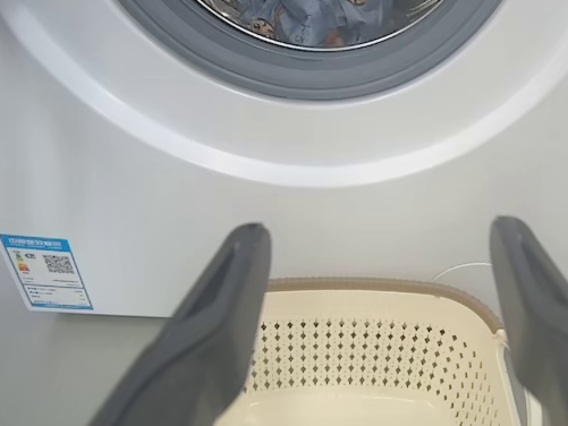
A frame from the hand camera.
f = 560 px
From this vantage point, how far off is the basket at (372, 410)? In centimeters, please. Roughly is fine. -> 56 cm
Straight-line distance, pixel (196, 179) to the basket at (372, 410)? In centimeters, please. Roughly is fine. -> 28 cm
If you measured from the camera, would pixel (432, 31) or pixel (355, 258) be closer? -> pixel (432, 31)
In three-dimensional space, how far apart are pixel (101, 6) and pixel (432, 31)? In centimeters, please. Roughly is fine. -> 25 cm
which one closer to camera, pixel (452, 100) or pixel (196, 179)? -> pixel (452, 100)
